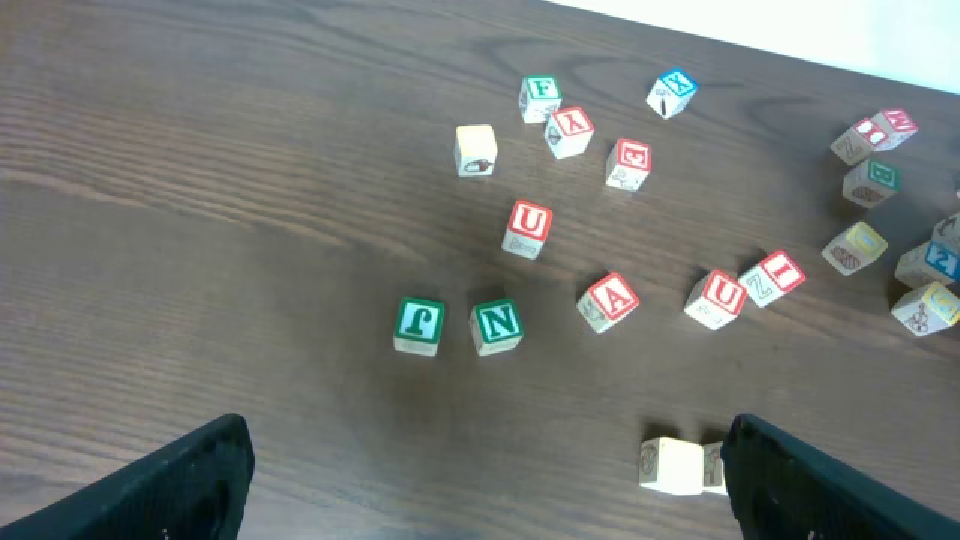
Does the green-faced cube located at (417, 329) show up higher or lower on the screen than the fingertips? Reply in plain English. The green-faced cube located at (417, 329) is higher in the picture.
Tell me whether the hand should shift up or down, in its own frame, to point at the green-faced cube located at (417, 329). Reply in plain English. The gripper should go down.
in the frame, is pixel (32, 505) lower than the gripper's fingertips Yes.
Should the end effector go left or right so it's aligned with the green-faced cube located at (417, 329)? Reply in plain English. left
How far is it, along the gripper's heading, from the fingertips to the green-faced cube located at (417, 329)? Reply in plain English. 205 millimeters in the pointing direction.
